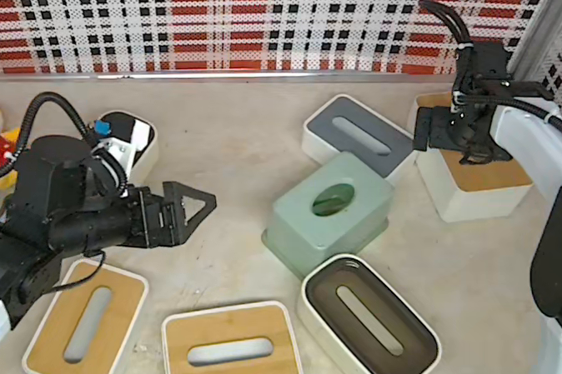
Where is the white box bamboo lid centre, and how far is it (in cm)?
(248, 349), 87.3 cm
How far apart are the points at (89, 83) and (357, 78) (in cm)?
56.6
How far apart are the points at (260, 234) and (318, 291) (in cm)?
16.0
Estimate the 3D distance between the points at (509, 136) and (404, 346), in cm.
32.2
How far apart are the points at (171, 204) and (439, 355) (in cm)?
44.8
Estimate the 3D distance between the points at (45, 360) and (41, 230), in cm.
34.1
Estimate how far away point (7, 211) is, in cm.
57.4
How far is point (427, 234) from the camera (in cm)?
100.7
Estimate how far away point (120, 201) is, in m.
0.650
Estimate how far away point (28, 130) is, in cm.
57.0
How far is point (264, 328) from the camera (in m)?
0.852
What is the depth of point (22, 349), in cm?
82.9
